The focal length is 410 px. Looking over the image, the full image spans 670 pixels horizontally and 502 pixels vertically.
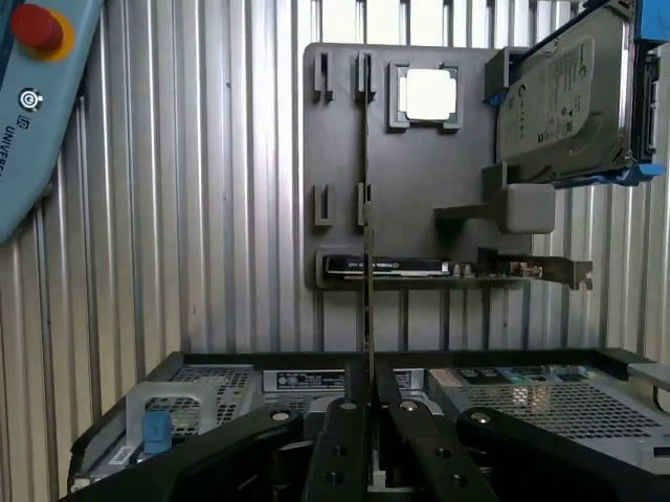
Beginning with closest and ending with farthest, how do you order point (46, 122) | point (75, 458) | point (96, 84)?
point (75, 458) < point (46, 122) < point (96, 84)

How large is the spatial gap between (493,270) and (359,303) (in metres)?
0.120

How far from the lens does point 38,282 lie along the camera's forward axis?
354 millimetres

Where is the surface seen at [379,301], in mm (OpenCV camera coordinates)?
(42, 42, 381)

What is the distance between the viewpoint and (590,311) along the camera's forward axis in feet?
1.300

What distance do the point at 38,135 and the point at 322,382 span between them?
0.301 metres

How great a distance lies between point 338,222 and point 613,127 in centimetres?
20.8

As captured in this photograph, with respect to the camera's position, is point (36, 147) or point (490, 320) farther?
point (490, 320)

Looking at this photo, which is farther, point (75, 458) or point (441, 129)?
point (441, 129)

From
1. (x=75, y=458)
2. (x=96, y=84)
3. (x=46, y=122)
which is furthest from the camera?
(x=96, y=84)

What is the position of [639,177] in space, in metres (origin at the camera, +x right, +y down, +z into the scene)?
(0.163, -0.042, 0.218)

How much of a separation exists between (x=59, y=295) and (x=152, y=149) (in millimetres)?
151

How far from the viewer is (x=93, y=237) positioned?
35.5 cm

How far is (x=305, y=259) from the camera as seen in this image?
1.215 ft

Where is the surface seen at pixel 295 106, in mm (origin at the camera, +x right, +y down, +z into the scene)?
(-34, -132, 361)

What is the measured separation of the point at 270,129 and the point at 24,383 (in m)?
0.311

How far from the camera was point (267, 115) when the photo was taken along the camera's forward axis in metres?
0.360

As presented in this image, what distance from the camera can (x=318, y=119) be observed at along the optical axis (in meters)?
0.357

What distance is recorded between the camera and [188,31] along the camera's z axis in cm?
35.2

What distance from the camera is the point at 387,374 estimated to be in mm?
136

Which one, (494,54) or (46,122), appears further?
(494,54)

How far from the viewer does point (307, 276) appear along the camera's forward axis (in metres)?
0.371

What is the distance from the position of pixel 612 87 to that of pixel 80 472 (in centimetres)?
35.0
